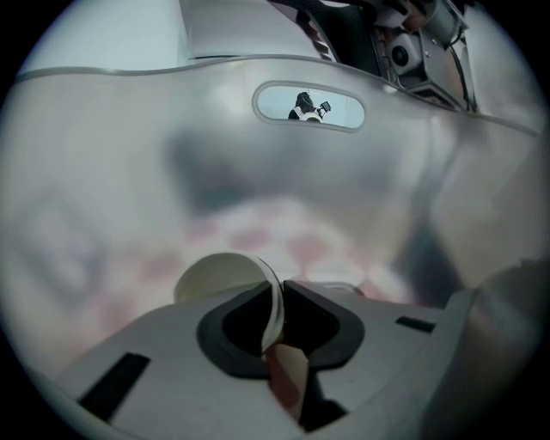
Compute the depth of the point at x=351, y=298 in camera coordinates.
6.8 centimeters from the camera.
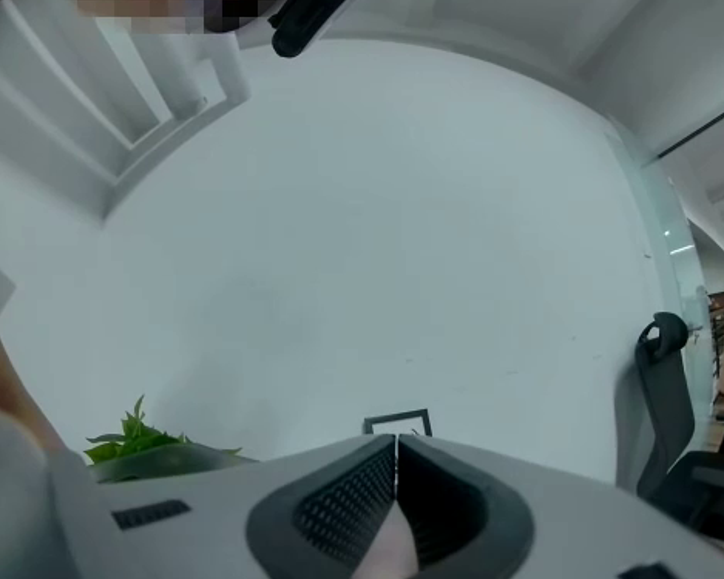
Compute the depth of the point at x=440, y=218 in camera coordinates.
56.7 centimeters from the camera.
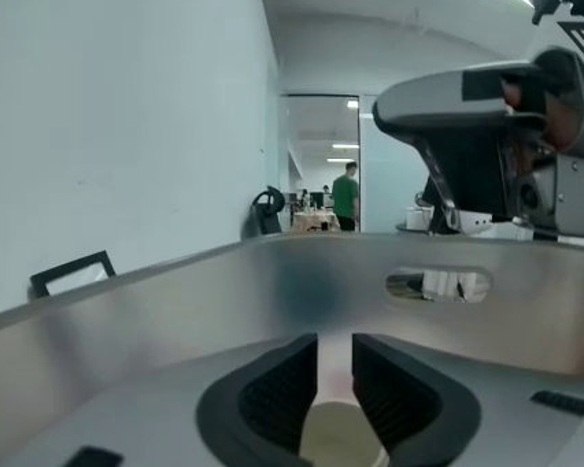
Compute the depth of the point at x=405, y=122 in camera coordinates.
10.5 centimeters from the camera.
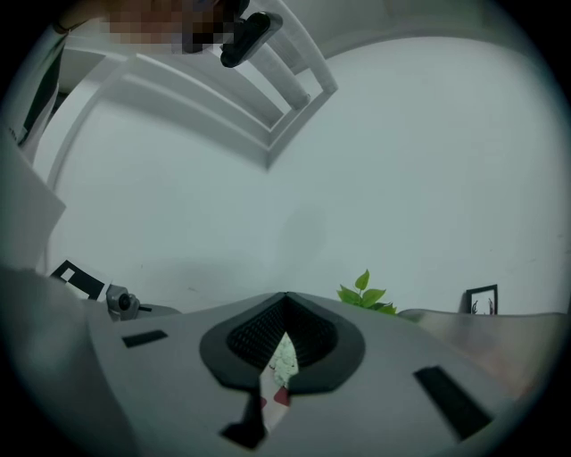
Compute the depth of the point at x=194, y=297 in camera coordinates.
40.8 centimeters from the camera.
